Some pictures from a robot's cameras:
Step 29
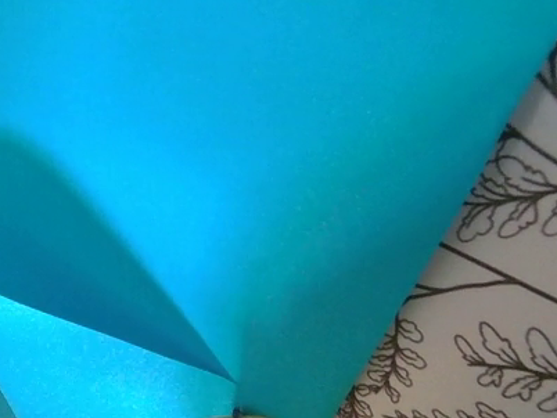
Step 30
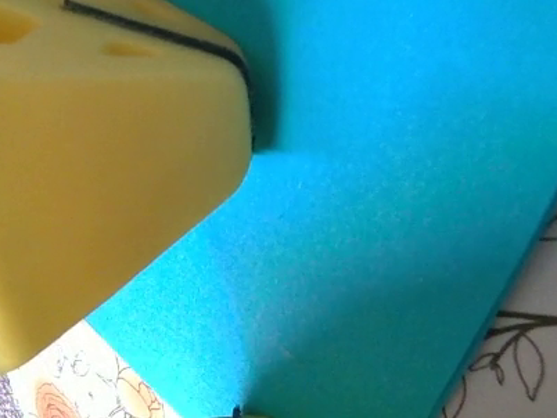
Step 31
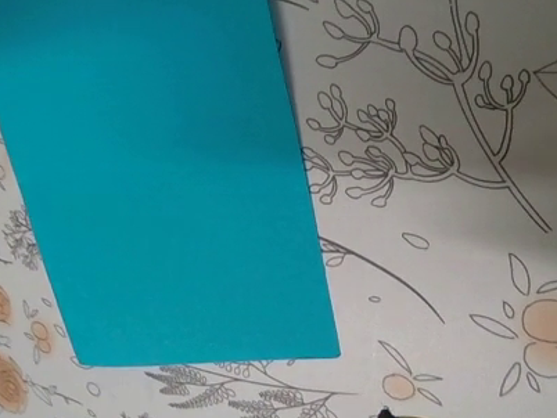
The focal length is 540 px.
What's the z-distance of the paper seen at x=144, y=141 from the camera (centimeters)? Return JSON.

{"value_cm": 16.0}

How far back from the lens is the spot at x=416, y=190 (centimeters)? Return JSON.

{"value_cm": 13.6}

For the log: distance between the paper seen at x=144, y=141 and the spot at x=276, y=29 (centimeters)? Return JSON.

{"value_cm": 5.1}

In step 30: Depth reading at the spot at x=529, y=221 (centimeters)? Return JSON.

{"value_cm": 5.2}

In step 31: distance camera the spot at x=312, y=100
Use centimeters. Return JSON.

{"value_cm": 14.1}

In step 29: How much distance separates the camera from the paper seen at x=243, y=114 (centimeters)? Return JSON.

{"value_cm": 7.4}

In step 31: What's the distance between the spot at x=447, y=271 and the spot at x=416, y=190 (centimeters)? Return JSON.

{"value_cm": 2.2}

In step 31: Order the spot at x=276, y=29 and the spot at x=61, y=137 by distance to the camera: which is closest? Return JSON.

{"value": "spot at x=276, y=29"}

